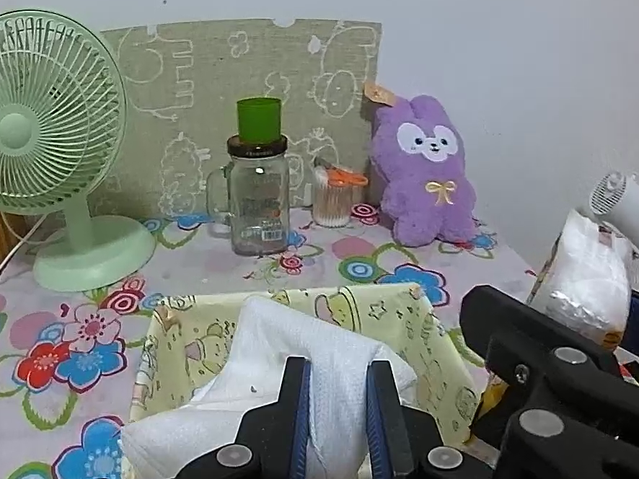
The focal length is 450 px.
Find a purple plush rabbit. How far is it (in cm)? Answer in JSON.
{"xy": [425, 174], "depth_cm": 56.8}
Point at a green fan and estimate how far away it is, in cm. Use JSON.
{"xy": [39, 142], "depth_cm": 33.6}
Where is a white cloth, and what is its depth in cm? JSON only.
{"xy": [247, 387], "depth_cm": 13.2}
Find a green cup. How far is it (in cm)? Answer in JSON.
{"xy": [259, 120], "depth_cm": 47.9}
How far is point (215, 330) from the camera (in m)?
0.31
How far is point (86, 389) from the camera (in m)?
0.34
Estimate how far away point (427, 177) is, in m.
0.57
